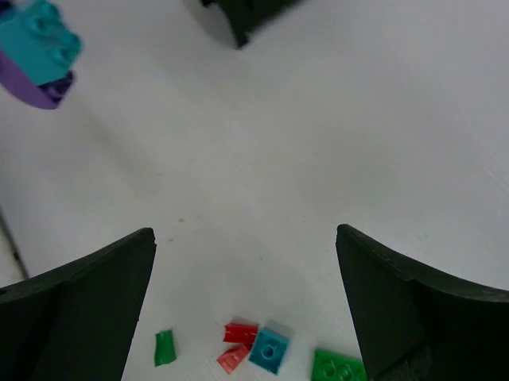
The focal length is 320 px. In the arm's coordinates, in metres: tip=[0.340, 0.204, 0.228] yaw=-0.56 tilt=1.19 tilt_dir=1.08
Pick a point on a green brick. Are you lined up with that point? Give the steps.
Green brick: pixel (331, 367)
Spot straight below the gripper: (285, 266)
Error right in the picture ≈ 0.040 m
Error up in the picture ≈ -0.096 m
Picture right, in the arm's axes = (cos(yaw), sin(yaw)) = (cos(-0.56), sin(-0.56)) = (0.847, -0.531)
Picture up, in the arm's axes = (-sin(yaw), cos(yaw)) = (0.531, 0.847)
Move = error right * picture right + error up * picture up = 0.040 * (0.847, -0.531) + (-0.096) * (0.531, 0.847) = (-0.017, -0.103) m
Target = tip + move = (0.340, 0.204) + (-0.017, -0.103) = (0.323, 0.101) m
Distance to move = sqrt((-0.017)^2 + (-0.103)^2) = 0.104 m
Lined up (within 0.02 m)? 0.104 >= 0.02, so no
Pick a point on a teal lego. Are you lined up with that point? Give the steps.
Teal lego: pixel (37, 41)
Spot straight below the gripper: (285, 266)
Error right in the picture ≈ -0.099 m
Error up in the picture ≈ 0.094 m
Picture right, in the arm's axes = (cos(yaw), sin(yaw)) = (cos(-0.56), sin(-0.56)) = (0.847, -0.531)
Picture up, in the arm's axes = (-sin(yaw), cos(yaw)) = (0.531, 0.847)
Move = error right * picture right + error up * picture up = -0.099 * (0.847, -0.531) + 0.094 * (0.531, 0.847) = (-0.034, 0.132) m
Target = tip + move = (0.340, 0.204) + (-0.034, 0.132) = (0.306, 0.336) m
Distance to move = sqrt((-0.034)^2 + 0.132^2) = 0.136 m
Lined up (within 0.02 m)? 0.136 >= 0.02, so no
